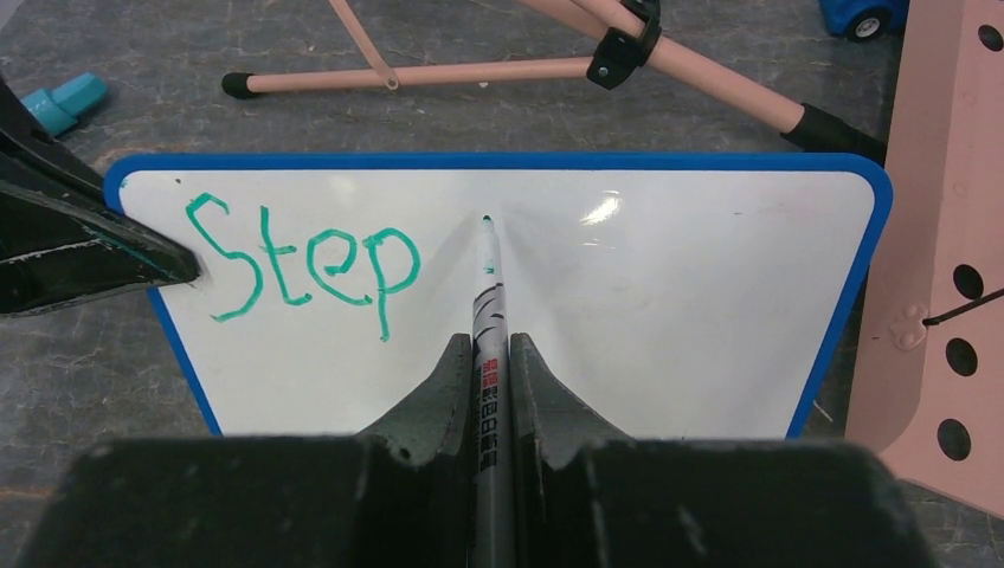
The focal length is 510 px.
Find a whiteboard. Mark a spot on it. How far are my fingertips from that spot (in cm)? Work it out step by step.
Where the fingertips would meet: at (495, 344), depth: about 14.9 cm
Whiteboard: at (684, 257), depth: about 19.0 cm
Forward = object depth - fingertip depth = 19.0 - 14.9 = 4.1 cm
Right of the fingertips: about 7.0 cm
Down from the fingertips: about -2.8 cm
Straight-line distance = sqrt(forward^2 + right^2 + down^2) = sqrt(4.1^2 + 7.0^2 + (-2.8)^2) = 8.6 cm
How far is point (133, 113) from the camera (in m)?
0.433
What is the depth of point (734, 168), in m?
0.172
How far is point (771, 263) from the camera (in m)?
0.186
